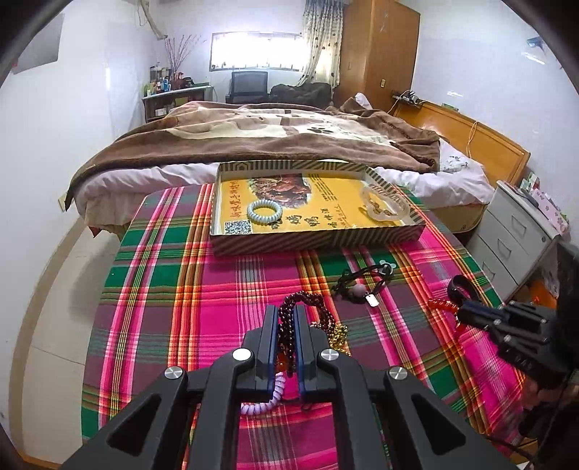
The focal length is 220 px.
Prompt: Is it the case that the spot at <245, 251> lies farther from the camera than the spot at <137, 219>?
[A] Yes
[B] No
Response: B

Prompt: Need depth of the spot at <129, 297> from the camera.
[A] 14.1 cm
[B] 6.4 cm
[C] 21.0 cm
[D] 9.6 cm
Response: C

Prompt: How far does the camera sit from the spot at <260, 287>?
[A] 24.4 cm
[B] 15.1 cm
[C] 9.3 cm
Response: A

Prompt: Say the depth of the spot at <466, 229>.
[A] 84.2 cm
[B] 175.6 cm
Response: A

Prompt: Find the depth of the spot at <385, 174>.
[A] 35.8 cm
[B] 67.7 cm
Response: B

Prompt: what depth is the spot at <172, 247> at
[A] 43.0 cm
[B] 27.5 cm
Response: B

